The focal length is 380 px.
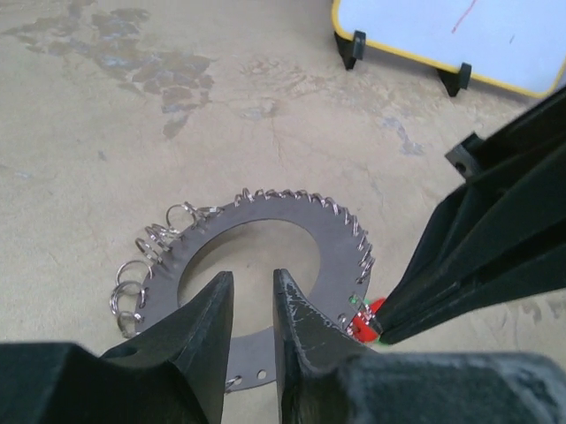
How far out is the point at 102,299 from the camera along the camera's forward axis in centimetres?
22.8

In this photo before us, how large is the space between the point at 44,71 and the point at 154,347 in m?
0.319

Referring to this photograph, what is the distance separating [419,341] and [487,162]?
0.160 m

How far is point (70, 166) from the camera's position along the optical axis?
26.8cm

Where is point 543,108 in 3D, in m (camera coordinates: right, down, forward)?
(0.093, -0.037, 0.138)

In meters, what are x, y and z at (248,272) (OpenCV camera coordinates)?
(-0.024, 0.043, 0.270)

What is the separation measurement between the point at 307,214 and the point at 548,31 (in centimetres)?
47.3

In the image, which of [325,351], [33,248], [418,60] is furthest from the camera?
[418,60]

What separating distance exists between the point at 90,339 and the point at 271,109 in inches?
9.89

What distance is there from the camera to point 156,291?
0.233 metres

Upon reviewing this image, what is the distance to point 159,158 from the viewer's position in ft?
0.971

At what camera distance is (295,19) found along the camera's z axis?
0.468 meters

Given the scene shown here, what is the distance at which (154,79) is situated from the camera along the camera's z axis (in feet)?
1.110

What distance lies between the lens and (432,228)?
188mm

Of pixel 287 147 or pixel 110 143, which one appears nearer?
pixel 110 143

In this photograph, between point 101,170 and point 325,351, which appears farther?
point 101,170

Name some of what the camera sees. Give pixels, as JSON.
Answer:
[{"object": "keys", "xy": [366, 320]}]

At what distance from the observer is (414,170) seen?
1.279ft
